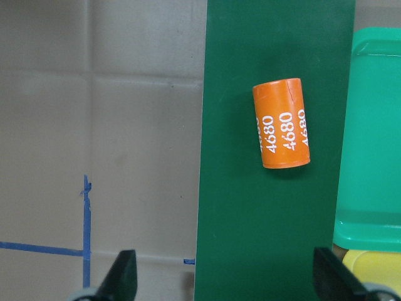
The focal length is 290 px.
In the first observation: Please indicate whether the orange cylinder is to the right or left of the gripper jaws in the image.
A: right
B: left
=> A
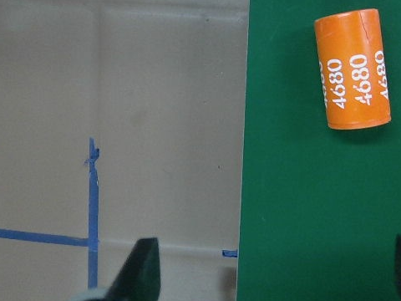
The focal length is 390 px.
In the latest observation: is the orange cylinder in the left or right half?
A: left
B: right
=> B
